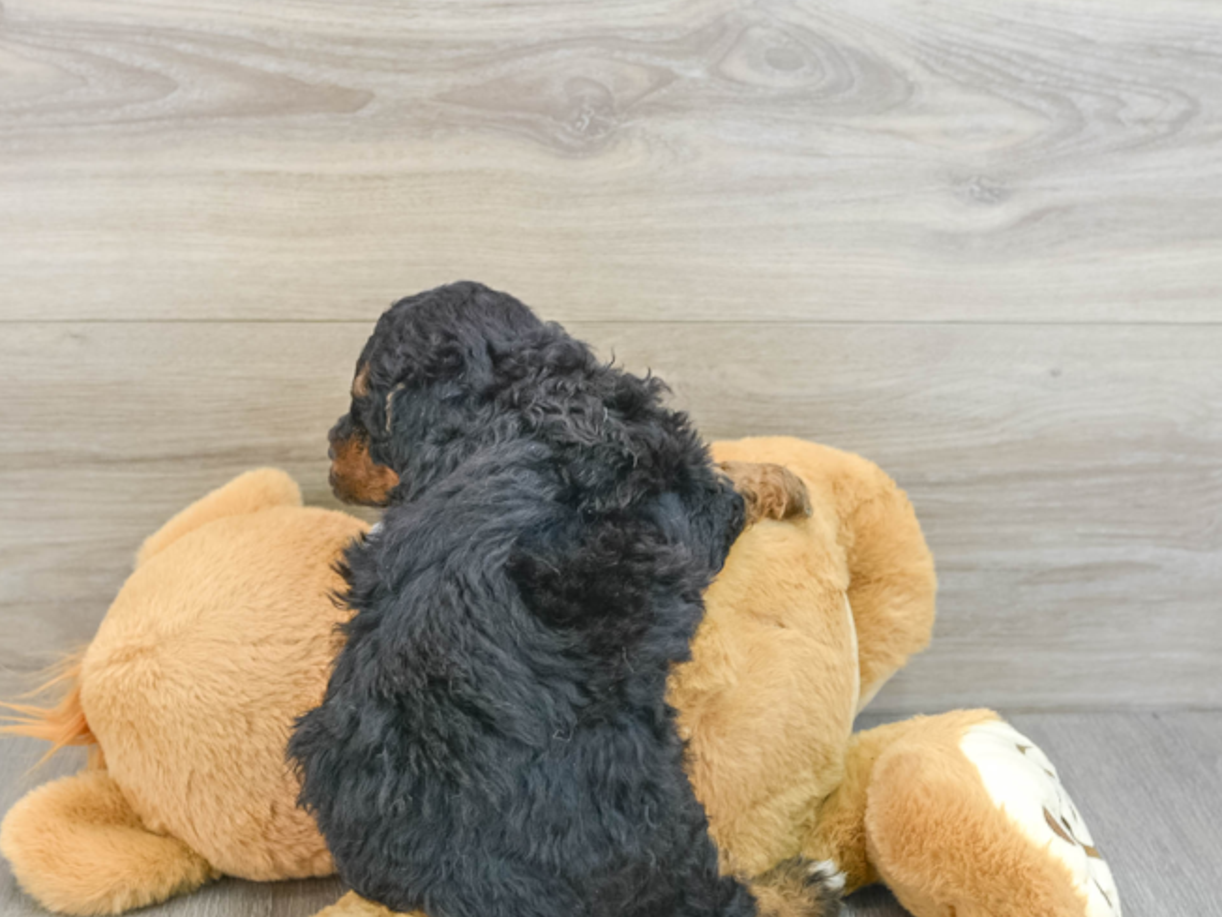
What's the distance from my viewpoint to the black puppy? 24 inches
